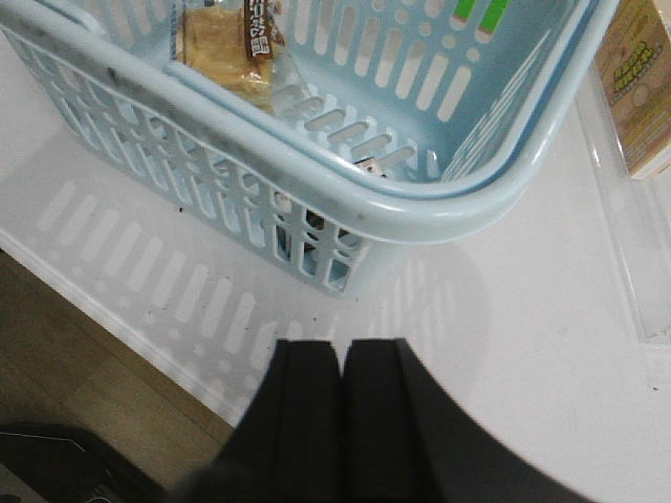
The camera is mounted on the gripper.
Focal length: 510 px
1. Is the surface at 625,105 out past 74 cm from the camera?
no
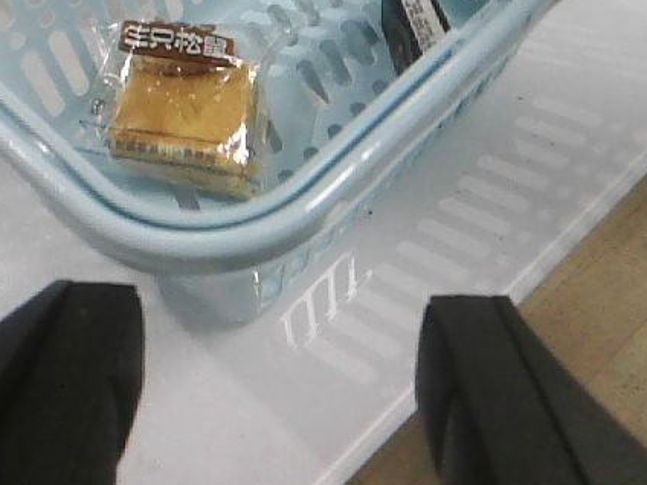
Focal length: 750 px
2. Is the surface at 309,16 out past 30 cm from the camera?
yes
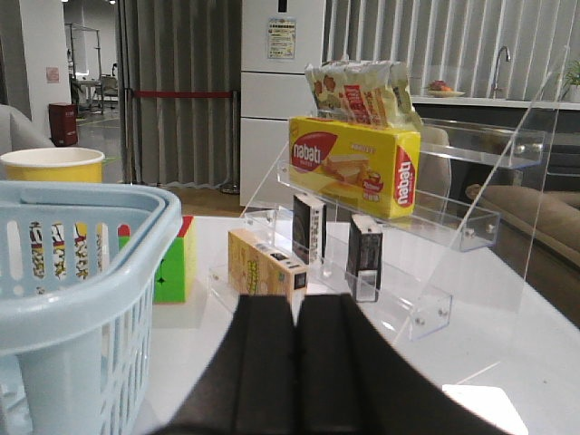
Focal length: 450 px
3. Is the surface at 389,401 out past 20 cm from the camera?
no
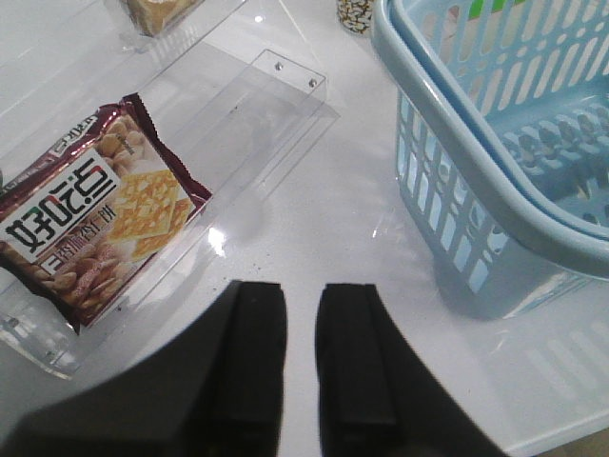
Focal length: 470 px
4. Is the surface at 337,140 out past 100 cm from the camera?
no
